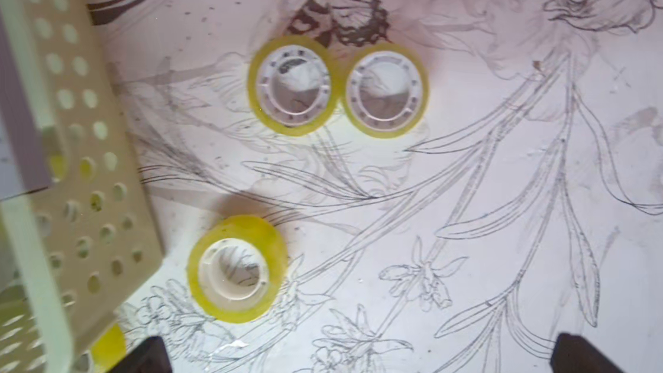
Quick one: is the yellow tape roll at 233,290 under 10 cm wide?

yes

